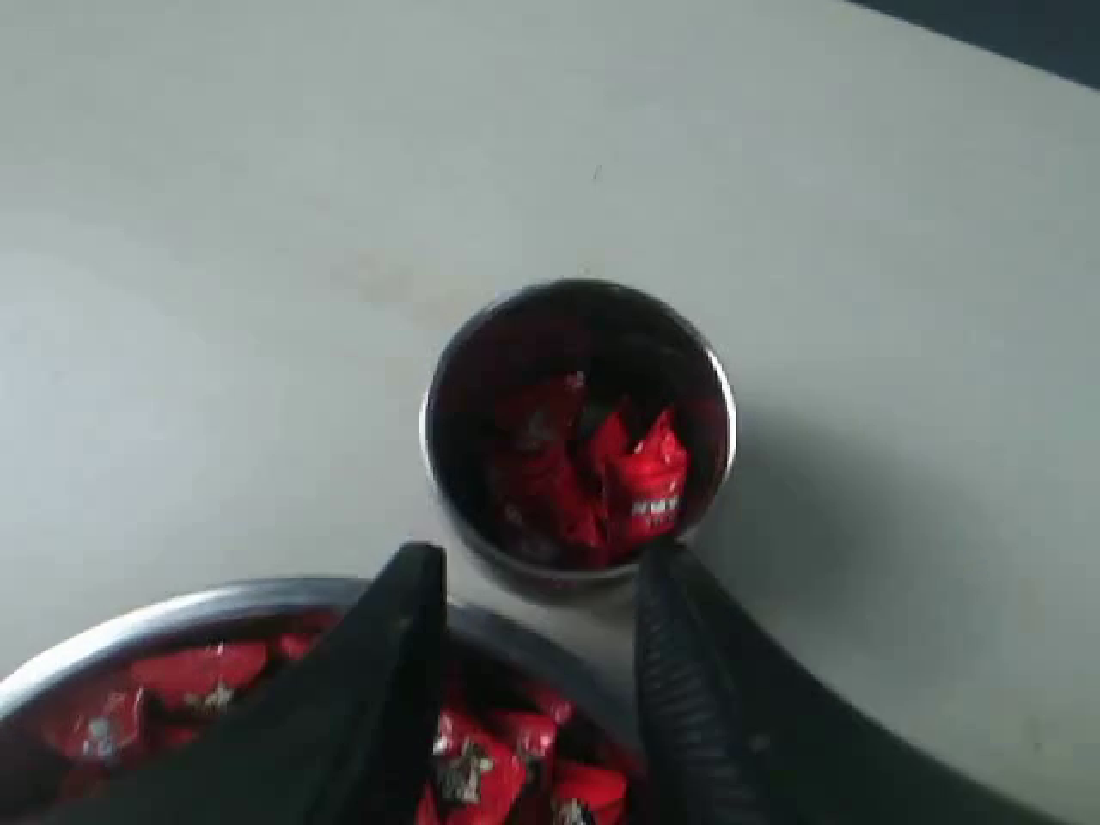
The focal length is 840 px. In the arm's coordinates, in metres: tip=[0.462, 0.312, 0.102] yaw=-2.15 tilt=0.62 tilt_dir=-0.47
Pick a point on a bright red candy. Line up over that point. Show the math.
Bright red candy: pixel (196, 679)
Spot straight below the gripper: (561, 602)
Gap right in the picture: about -0.089 m
Gap up in the picture: about -0.019 m
Picture right, in the arm's axes = (cos(yaw), sin(yaw)) = (cos(-2.15), sin(-2.15)) = (-0.547, -0.837)
Picture up, in the arm's axes = (-sin(yaw), cos(yaw)) = (0.837, -0.547)
Move = gap right * picture right + gap up * picture up = -0.089 * (-0.547, -0.837) + (-0.019) * (0.837, -0.547) = (0.033, 0.085) m
New position = tip + move = (0.462, 0.312) + (0.033, 0.085) = (0.495, 0.397) m
Length of the move = sqrt(0.033^2 + 0.085^2) = 0.091 m
Lined up before the move (within 0.02 m)? 0.091 >= 0.02, so no
